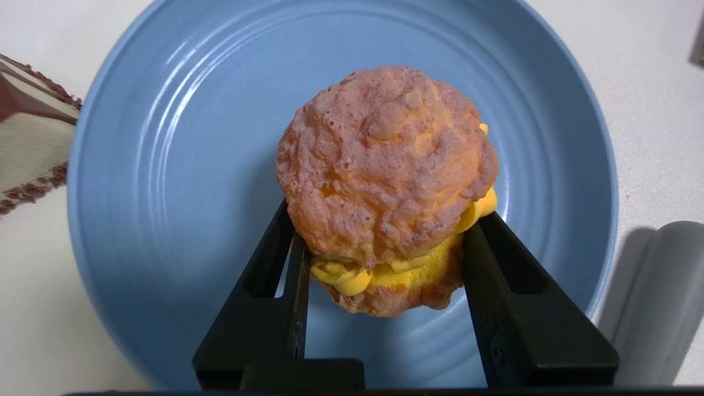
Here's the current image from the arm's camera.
For my depth test, please say which of the golden-brown bun at column 385, row 170 and the spot at pixel column 182, row 330 is the farther object.
A: the golden-brown bun at column 385, row 170 B: the spot at pixel column 182, row 330
Answer: B: the spot at pixel column 182, row 330
Which has the larger distance to the camera, the spot at pixel column 160, row 72 or the spot at pixel column 437, row 142?
A: the spot at pixel column 437, row 142 B: the spot at pixel column 160, row 72
Answer: B: the spot at pixel column 160, row 72
Under 26cm from the camera, the spot at pixel column 58, row 249?
A: No B: Yes
Answer: B: Yes
So is the light blue plate at column 164, row 164 further from the camera than 20cm, would you say?
A: Yes B: No
Answer: B: No
Compare the depth of the spot at pixel column 549, row 131 and the spot at pixel column 314, row 153. Which is farther?
A: the spot at pixel column 549, row 131 B: the spot at pixel column 314, row 153
Answer: A: the spot at pixel column 549, row 131
